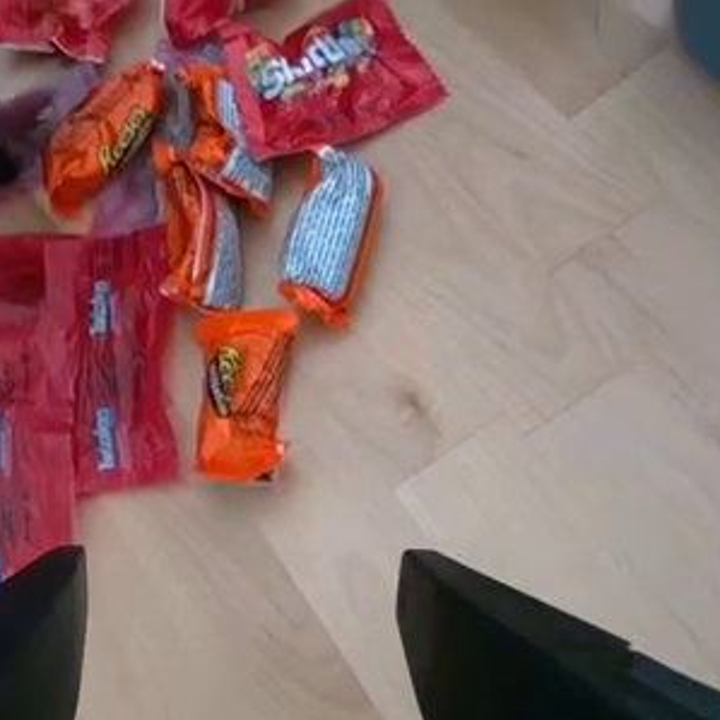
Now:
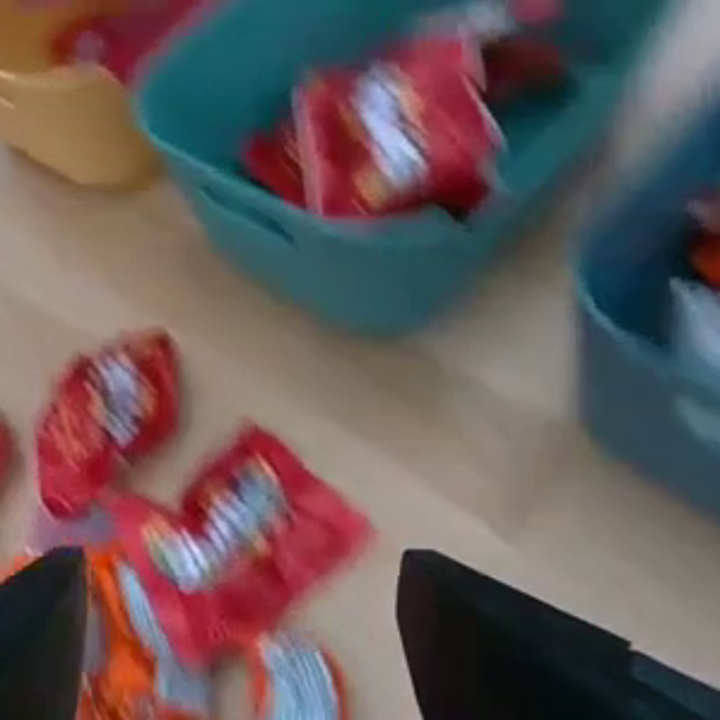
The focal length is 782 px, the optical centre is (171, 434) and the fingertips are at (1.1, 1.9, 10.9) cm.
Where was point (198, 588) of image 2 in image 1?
[281, 101]
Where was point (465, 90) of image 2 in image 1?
out of view
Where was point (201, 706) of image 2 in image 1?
[260, 191]
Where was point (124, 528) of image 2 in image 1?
[231, 51]
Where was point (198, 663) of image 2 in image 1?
[266, 156]
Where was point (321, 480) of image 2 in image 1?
[414, 46]
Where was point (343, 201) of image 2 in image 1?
out of view
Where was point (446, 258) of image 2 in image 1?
out of view
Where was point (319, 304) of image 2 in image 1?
out of view
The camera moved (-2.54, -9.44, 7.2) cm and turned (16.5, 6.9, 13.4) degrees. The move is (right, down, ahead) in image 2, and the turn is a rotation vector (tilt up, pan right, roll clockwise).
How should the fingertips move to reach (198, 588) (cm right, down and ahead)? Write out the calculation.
Match in image 1: (281, 101)
Lens distortion: small
With the camera's turn undone = (281, 101) rotated by (-16.5, -6.9, -13.4) degrees = (133, 339)
Disparity in y = 339 − 588 = -249 px
Pixels from centre = 339 − 434 = -95 px
Depth = (focal length × move down − pixels from centre × move ahead) / disparity = (782 × (-9.44) − (-95) × 7.2) / (-249) = (-7382.08 − (-684)) / (-249) = -6698.08 / (-249) = 26.9 cm
Right of the camera = (x − centre x) × depth / focal length = (198 − 171) × 26.9 / 782 = 0.9 cm
Down from the camera = (y − centre y) × depth / focal length = (588 − 434) × 26.9 / 782 = 5.3 cm
Offset = (right, down, depth) − fingertips = (0.9, 5.3, 26.9) − (1.1, 1.9, 10.9) = (-0.2, 3.4, 16.0) cm
Would the fingertips close on that exact spot? no
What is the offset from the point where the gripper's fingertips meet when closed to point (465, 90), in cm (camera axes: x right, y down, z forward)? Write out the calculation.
Match in image 1: out of view, so can't triangulate
Depth by eye ≈ 28.2 cm
Right of the camera = (x − centre x) × depth / focal length = (465 − 171) × 28.2 / 782 = 10.6 cm
Down from the camera = (y − centre y) × depth / focal length = (90 − 434) × 28.2 / 782 = -12.4 cm
Offset = (right, down, depth) − fingertips = (10.6, -12.4, 28.2) − (1.1, 1.9, 10.9) = (9.5, -14.3, 17.3) cm
Would the fingertips close on that exact spot? no
